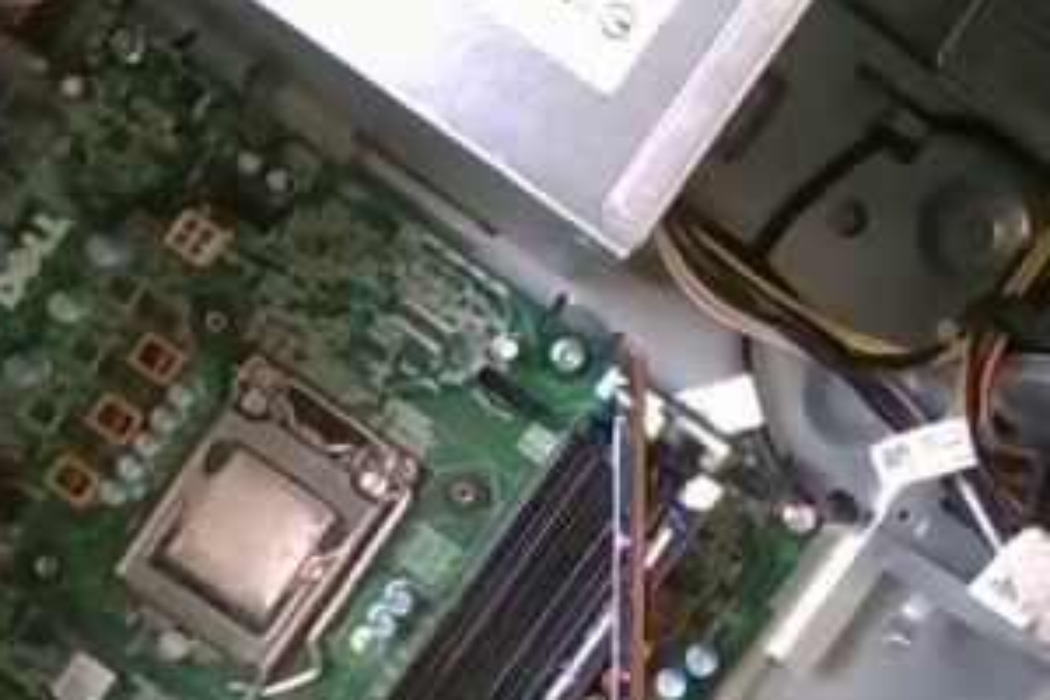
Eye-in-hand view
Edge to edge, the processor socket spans 48 millimetres.
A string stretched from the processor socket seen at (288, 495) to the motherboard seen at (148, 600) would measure 44 millimetres.
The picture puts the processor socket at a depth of 344 millimetres.
